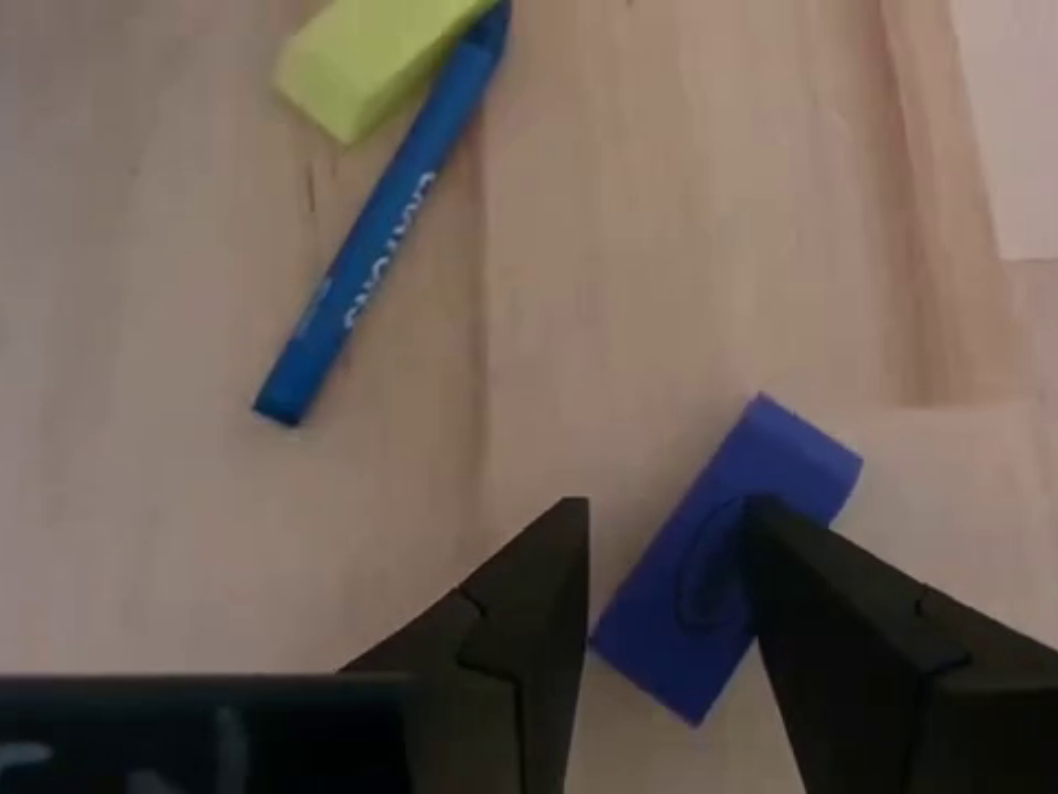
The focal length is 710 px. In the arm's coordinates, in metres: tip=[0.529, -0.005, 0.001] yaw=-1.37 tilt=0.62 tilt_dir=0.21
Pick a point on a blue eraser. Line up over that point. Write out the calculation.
Blue eraser: pixel (673, 636)
Going straight down, the gripper lands at: (683, 525)
Offset right in the image ≈ -0.002 m
Offset up in the image ≈ -0.016 m
Image right, in the arm's axes = (cos(yaw), sin(yaw)) = (cos(-1.37), sin(-1.37)) = (0.199, -0.980)
Image up, in the arm's axes = (-sin(yaw), cos(yaw)) = (0.980, 0.199)
Move = offset right × image right + offset up × image up = -0.002 × (0.199, -0.980) + (-0.016) × (0.980, 0.199) = (-0.016, -0.001) m
New position = tip + move = (0.529, -0.005) + (-0.016, -0.001) = (0.513, -0.006) m
Length of the move = √((-0.016)² + (-0.001)²) = 0.016 m
Already lined up (within 0.02 m)? 0.016 < 0.02, so yes
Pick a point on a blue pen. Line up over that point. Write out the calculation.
Blue pen: pixel (360, 267)
Going straight down, the gripper lands at: (683, 525)
Offset right in the image ≈ -0.053 m
Offset up in the image ≈ 0.042 m
Image right, in the arm's axes = (cos(yaw), sin(yaw)) = (cos(-1.37), sin(-1.37)) = (0.199, -0.980)
Image up, in the arm's axes = (-sin(yaw), cos(yaw)) = (0.980, 0.199)
Move = offset right × image right + offset up × image up = -0.053 × (0.199, -0.980) + 0.042 × (0.980, 0.199) = (0.031, 0.060) m
New position = tip + move = (0.529, -0.005) + (0.031, 0.060) = (0.560, 0.055) m
Length of the move = √(0.031² + 0.060²) = 0.068 m
Already lined up (within 0.02 m)? 0.068 ≥ 0.02, so no
